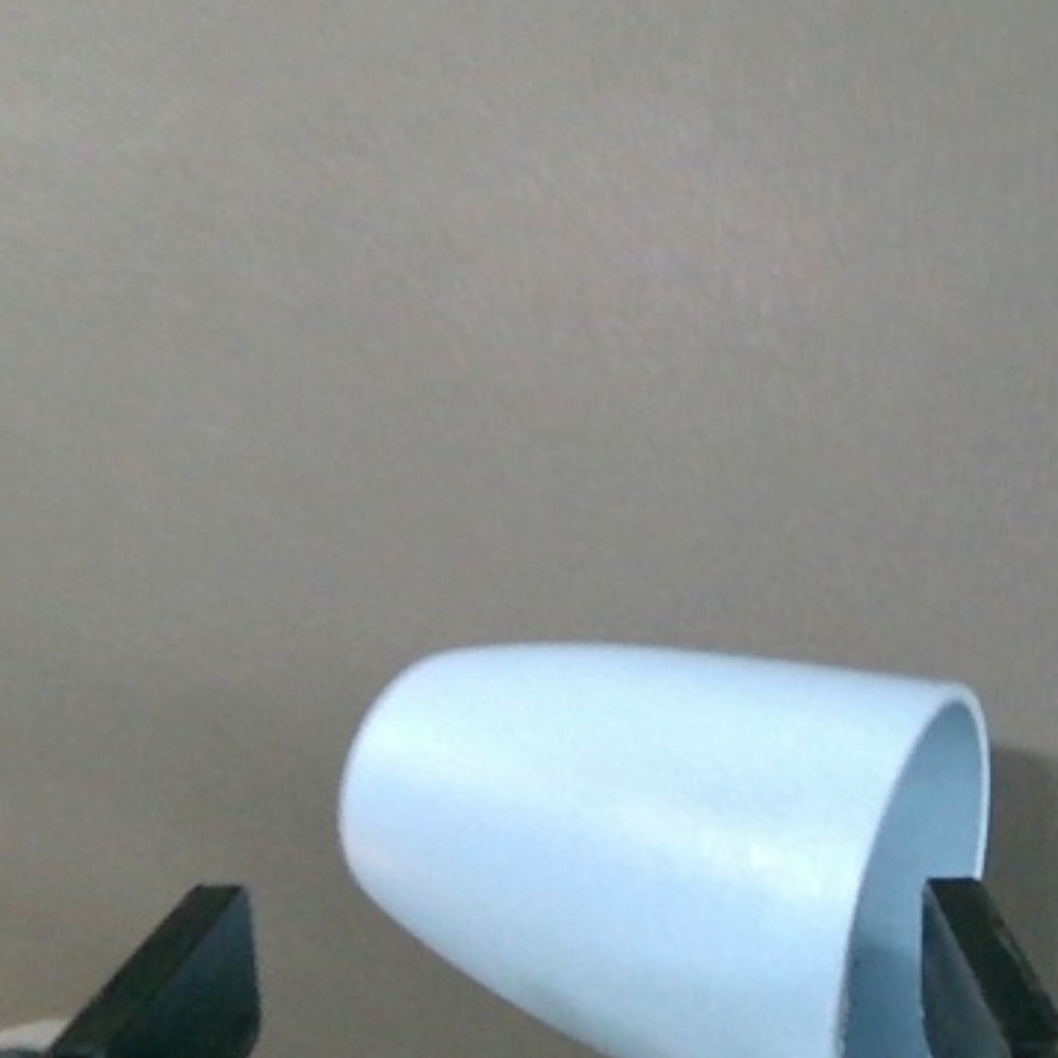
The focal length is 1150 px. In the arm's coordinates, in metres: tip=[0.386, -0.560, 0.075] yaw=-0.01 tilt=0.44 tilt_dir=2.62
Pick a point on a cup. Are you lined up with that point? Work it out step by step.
Cup: at (672, 849)
Going straight down, the gripper lands at: (618, 943)
Error right in the picture: about 0.009 m
Error up in the picture: about 0.014 m
Picture right, in the arm's axes = (cos(yaw), sin(yaw)) = (cos(-0.01), sin(-0.01)) = (1.000, -0.010)
Picture up, in the arm's axes = (-sin(yaw), cos(yaw)) = (0.010, 1.000)
Move = error right * picture right + error up * picture up = 0.009 * (1.000, -0.010) + 0.014 * (0.010, 1.000) = (0.009, 0.014) m
Goal = tip + move = (0.386, -0.560) + (0.009, 0.014) = (0.395, -0.546) m
Length of the move = sqrt(0.009^2 + 0.014^2) = 0.017 m
Lined up (within 0.02 m)? 0.017 < 0.02, so yes
